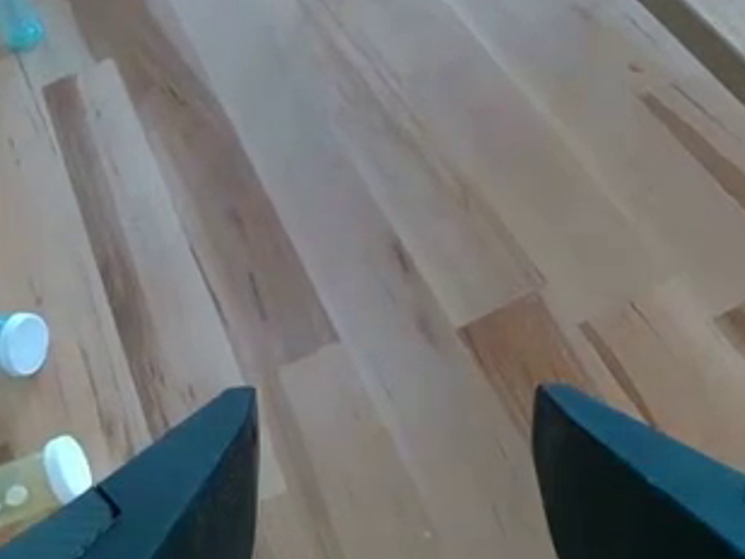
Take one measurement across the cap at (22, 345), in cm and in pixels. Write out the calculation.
Actual size ~ 2.7 cm
Edge pixels: (22, 314), (22, 374)
Size in pixels = 374 - 314 = 60 px
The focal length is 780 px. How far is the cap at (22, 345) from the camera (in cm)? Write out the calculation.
Depth = focal length * actual size / size in pixels = 780 * 2.7 / 60 = 35.1 cm
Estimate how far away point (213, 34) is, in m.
0.447
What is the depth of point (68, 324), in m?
0.358
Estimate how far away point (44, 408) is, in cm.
33.8
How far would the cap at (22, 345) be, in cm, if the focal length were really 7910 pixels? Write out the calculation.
Depth = focal length * actual size / size in pixels = 7910 * 2.7 / 60 = 355.9 cm
